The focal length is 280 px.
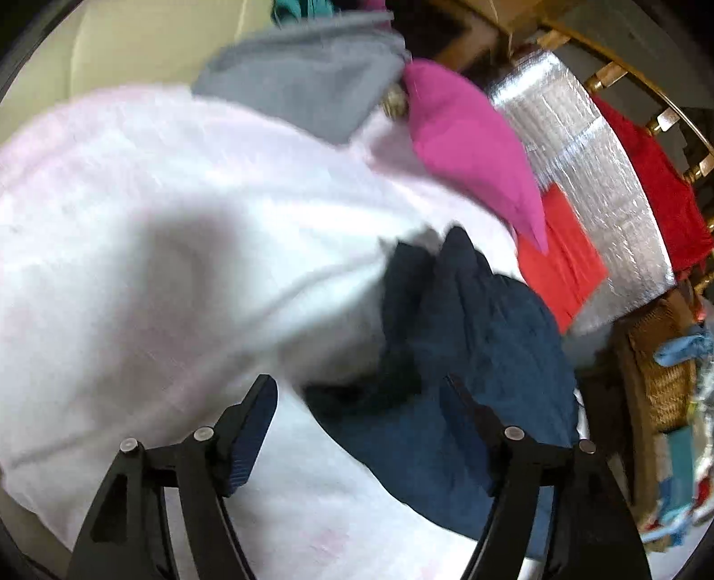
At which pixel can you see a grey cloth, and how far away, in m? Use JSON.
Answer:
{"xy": [311, 74], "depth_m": 0.329}

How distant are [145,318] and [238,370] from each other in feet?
0.224

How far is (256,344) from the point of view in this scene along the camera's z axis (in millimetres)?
169

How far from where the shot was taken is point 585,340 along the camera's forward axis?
2.919 ft

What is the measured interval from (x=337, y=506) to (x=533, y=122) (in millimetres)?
1051

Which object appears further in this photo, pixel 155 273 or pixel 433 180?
pixel 433 180

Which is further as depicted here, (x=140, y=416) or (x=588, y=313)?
(x=588, y=313)

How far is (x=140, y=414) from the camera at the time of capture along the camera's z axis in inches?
4.07

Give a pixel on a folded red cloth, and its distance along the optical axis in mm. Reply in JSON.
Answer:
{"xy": [563, 264], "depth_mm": 702}

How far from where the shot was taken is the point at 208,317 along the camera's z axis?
0.521 feet

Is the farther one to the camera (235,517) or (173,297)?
(173,297)

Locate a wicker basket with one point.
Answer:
(659, 371)

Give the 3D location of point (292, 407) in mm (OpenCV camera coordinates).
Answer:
(-40, 73, 160)

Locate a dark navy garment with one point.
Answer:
(469,349)

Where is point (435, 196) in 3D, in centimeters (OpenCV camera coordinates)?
(13.9, -16.9, 46.2)

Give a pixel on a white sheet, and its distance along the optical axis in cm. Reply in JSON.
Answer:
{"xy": [154, 246], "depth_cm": 15.4}

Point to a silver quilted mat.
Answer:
(581, 147)

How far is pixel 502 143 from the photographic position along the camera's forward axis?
389mm

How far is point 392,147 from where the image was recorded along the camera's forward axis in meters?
0.458

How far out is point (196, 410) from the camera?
0.413 ft

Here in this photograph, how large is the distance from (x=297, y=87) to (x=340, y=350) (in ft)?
1.230

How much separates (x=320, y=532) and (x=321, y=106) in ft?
1.608

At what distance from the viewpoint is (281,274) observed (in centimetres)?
20.8
